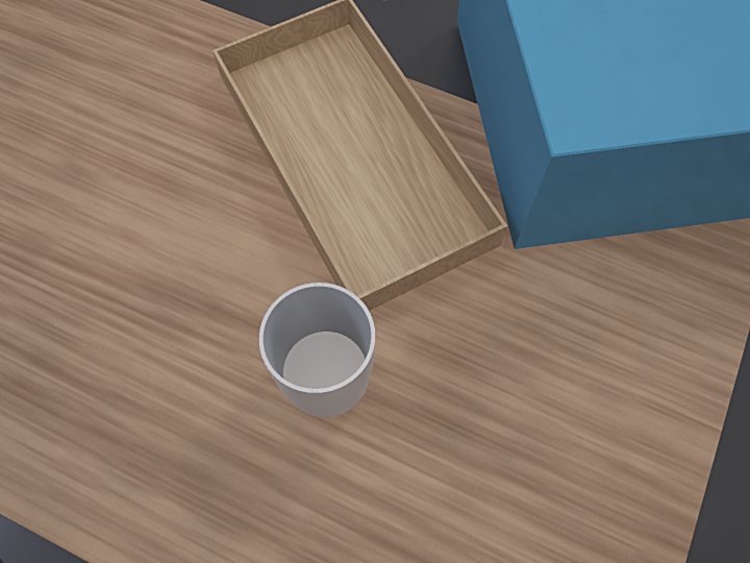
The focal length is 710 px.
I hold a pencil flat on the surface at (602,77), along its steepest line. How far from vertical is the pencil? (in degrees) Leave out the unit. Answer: 90
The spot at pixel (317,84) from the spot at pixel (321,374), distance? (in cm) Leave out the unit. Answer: 17.5
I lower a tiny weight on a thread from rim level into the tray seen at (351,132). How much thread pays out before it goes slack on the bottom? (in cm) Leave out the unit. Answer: 2.0
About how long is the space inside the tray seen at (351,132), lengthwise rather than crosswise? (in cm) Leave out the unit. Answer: 16.8
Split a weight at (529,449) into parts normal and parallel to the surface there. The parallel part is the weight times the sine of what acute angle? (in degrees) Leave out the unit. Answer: 0
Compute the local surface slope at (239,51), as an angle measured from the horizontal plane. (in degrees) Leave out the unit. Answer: 90
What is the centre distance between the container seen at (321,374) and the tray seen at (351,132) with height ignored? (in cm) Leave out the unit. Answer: 12.6
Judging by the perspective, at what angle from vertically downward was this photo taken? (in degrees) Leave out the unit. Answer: 24
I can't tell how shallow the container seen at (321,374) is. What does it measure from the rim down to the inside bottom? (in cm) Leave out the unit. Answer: 5.0
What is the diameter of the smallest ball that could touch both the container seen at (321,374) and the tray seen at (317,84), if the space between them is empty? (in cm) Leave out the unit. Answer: 1.0
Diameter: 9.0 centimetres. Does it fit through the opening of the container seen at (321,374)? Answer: No
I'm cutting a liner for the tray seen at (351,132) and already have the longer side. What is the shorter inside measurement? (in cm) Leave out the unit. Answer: 8.2
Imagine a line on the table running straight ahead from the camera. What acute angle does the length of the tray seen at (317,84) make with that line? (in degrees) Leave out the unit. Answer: 28
